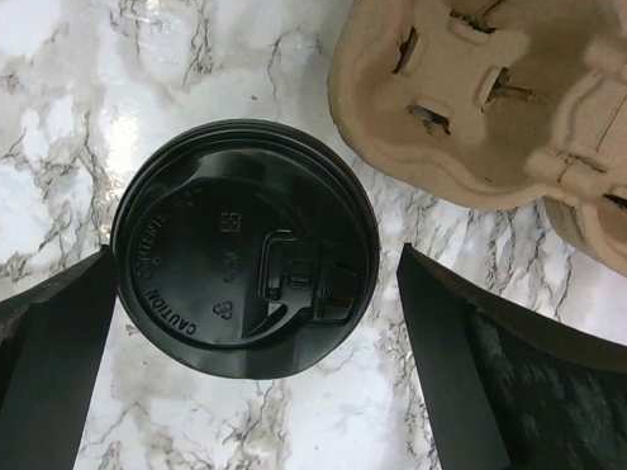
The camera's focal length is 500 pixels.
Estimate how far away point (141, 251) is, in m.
0.156
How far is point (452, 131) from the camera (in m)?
0.236
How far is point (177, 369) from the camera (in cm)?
29.9
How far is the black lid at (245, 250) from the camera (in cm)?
16.4
